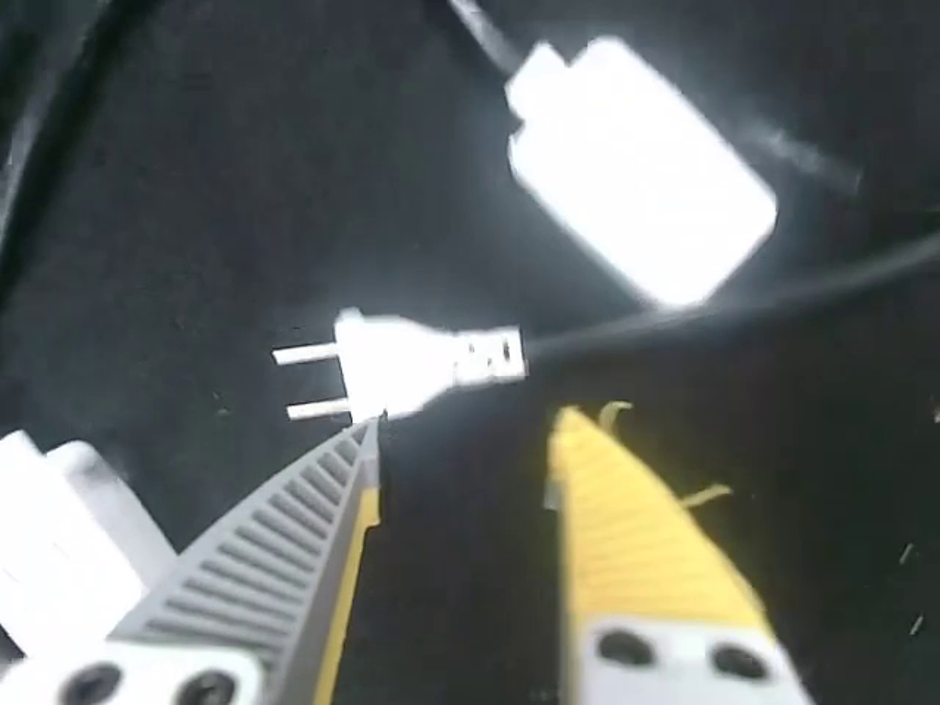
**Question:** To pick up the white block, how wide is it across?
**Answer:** Best guess: 3.5 cm.

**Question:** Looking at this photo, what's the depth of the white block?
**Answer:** That's 13.8 cm.

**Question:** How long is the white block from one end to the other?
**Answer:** It's about 6.2 cm long.

